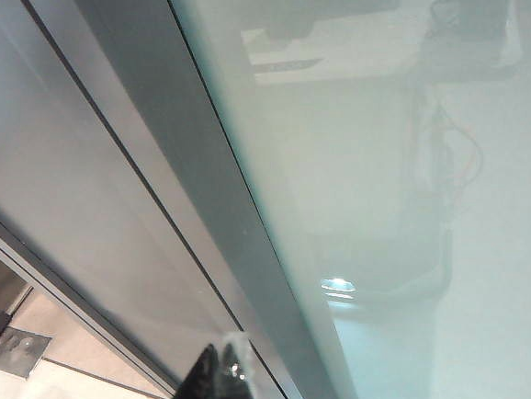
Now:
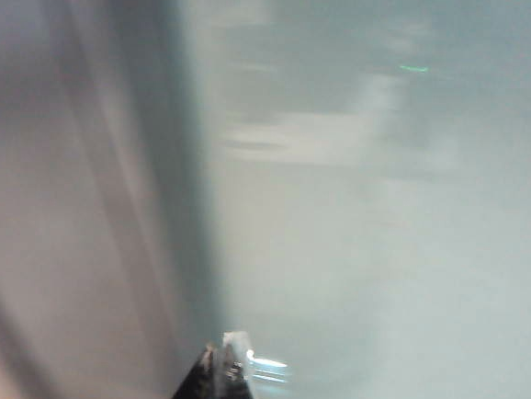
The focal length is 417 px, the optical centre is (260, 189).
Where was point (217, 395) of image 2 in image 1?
on the gripper
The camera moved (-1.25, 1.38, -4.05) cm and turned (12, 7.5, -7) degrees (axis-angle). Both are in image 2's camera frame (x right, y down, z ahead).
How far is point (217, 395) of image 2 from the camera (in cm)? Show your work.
Match in image 1: it moves with the camera, so can't triangulate
Estimated depth ≈ 8.2 cm
